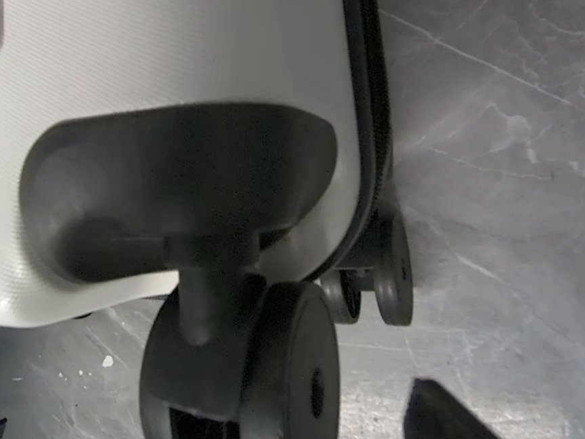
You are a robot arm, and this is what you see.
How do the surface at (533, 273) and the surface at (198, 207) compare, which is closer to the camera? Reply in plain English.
Of the surface at (198, 207) and the surface at (533, 273), the one nearer the lens is the surface at (198, 207).

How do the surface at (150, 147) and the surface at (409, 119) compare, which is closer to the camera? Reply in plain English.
Of the surface at (409, 119) and the surface at (150, 147), the one nearer the lens is the surface at (150, 147).

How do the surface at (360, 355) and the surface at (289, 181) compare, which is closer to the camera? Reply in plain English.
Of the surface at (289, 181) and the surface at (360, 355), the one nearer the lens is the surface at (289, 181).

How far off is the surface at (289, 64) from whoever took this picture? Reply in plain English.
The camera's distance to the surface at (289, 64) comes out to 11.9 cm.

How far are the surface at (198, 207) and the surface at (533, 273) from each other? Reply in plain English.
A string stretched from the surface at (198, 207) to the surface at (533, 273) would measure 23.6 cm.

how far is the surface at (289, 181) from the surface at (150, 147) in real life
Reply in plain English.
As the crow flies, the surface at (150, 147) to the surface at (289, 181) is 3.7 cm.

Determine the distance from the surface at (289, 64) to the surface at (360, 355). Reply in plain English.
Straight-line distance, the surface at (289, 64) to the surface at (360, 355): 24.2 cm.

